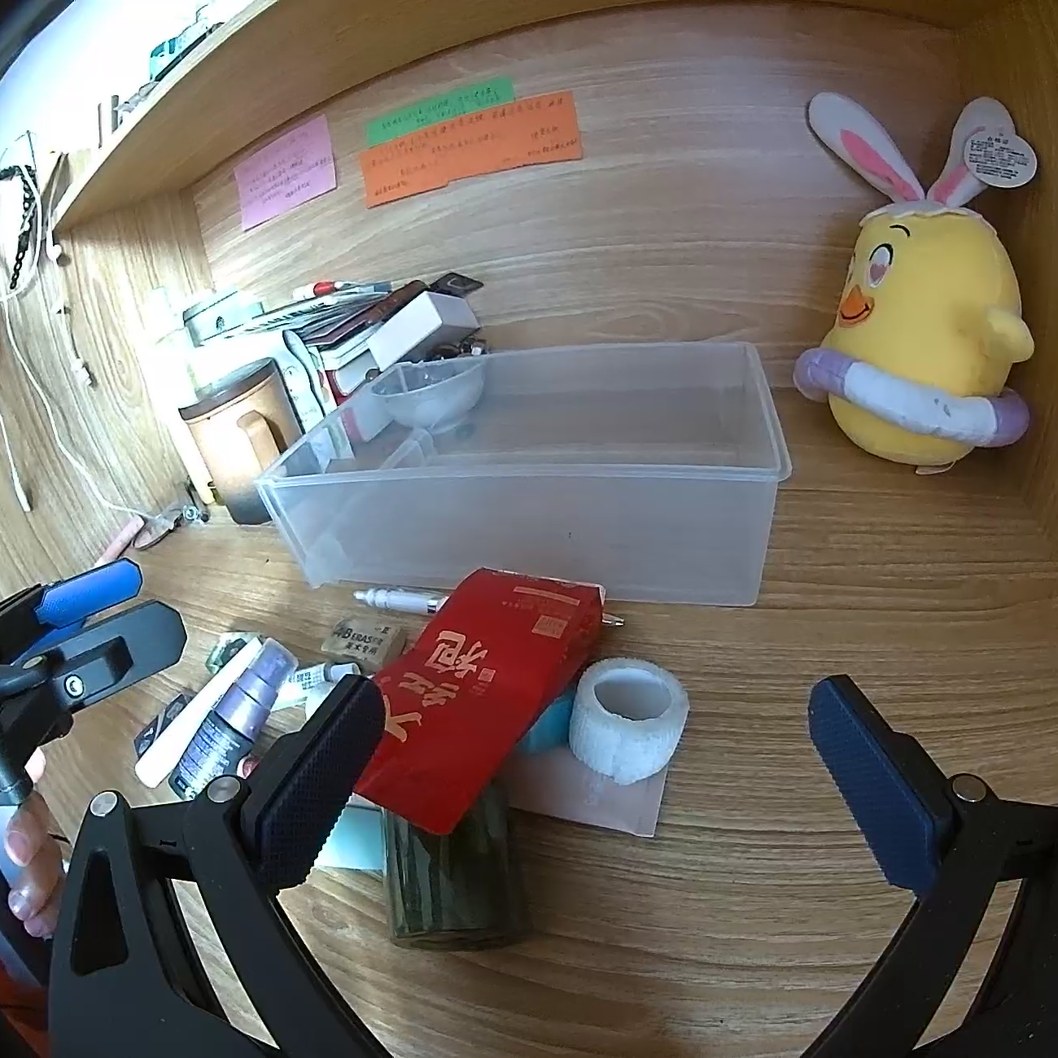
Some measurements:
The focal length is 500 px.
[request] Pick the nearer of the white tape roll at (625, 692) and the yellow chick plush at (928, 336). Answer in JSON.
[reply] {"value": "white tape roll"}
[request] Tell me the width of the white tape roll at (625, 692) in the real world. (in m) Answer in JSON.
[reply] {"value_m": 0.036}
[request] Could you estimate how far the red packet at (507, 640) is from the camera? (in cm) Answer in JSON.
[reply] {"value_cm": 16.9}
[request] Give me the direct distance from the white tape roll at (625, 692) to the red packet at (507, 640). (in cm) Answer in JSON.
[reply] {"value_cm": 4.5}
